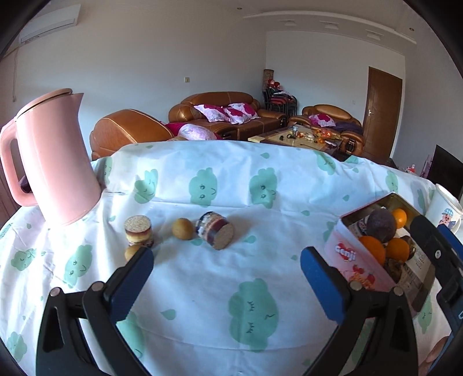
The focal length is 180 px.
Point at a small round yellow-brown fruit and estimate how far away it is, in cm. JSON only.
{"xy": [182, 228], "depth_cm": 19.2}
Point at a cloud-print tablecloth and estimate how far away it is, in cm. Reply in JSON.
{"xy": [202, 289], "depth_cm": 14.9}
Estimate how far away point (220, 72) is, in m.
2.676
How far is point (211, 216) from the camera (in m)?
0.190
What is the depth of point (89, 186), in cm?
24.4
